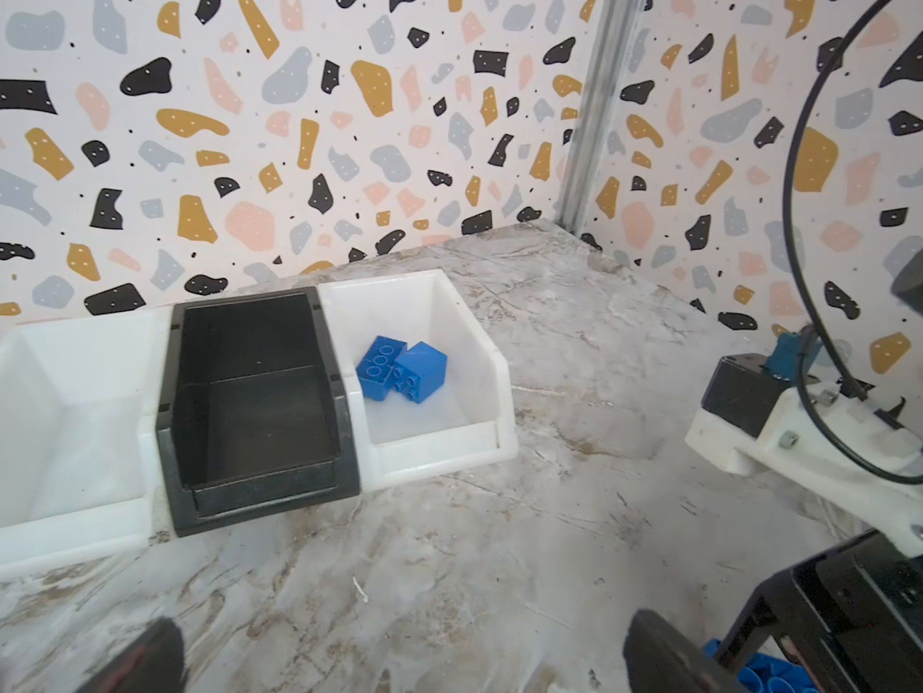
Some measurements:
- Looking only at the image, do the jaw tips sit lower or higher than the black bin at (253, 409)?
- lower
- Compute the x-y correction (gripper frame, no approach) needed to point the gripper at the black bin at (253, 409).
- left by 12.9 cm, down by 10.5 cm
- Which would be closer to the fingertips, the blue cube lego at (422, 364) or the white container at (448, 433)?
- the white container
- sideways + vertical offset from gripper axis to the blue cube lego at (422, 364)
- right by 2.2 cm, down by 6.9 cm
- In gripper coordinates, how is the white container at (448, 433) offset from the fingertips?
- right by 3.7 cm, down by 8.4 cm, forward by 21.6 cm
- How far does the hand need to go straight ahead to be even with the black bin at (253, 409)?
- 29.1 cm
